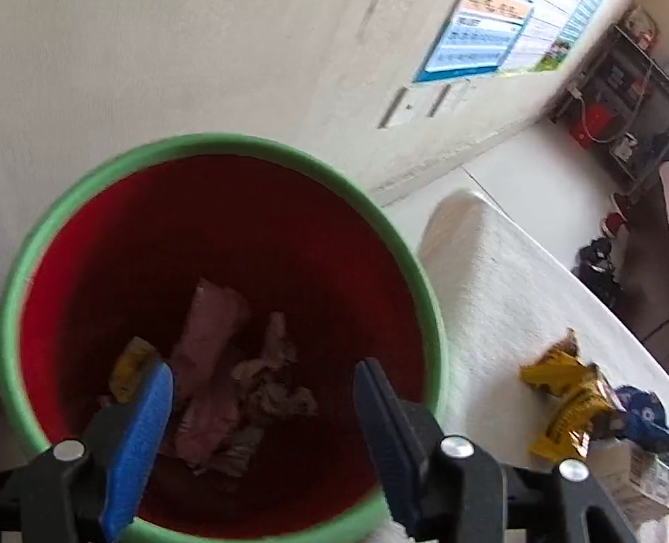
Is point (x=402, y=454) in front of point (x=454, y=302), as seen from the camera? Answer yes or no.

Yes

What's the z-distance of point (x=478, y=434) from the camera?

It's roughly 251 millimetres from the lens.

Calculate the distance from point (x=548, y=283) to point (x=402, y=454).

My estimate is 352 millimetres.

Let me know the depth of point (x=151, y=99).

Somewhere near 301 millimetres.

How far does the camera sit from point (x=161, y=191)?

I'd say 251 millimetres.

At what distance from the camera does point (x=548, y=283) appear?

372 millimetres or so.

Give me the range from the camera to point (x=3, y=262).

Close to 301 millimetres.

